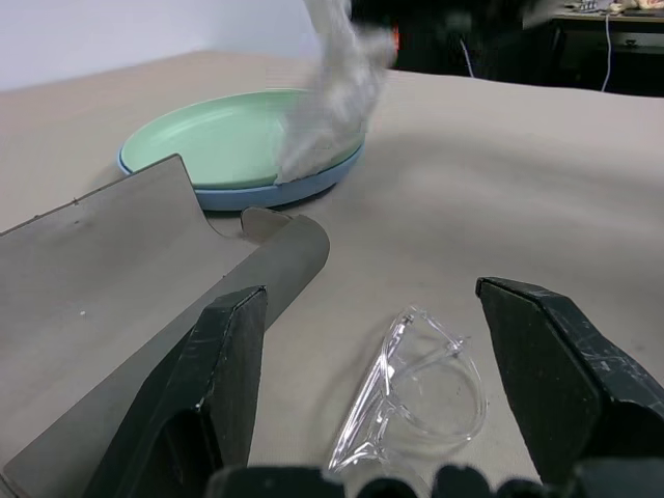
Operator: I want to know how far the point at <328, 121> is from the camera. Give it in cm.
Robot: 24.3 centimeters.
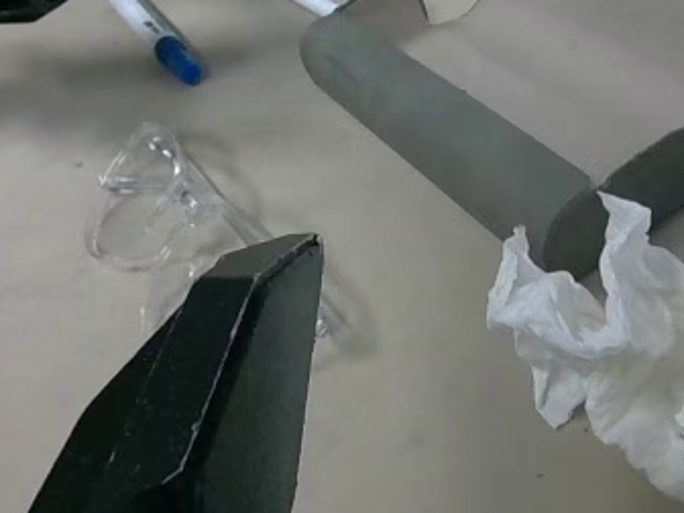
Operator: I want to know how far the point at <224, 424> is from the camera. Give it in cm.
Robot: 6.8 centimeters.
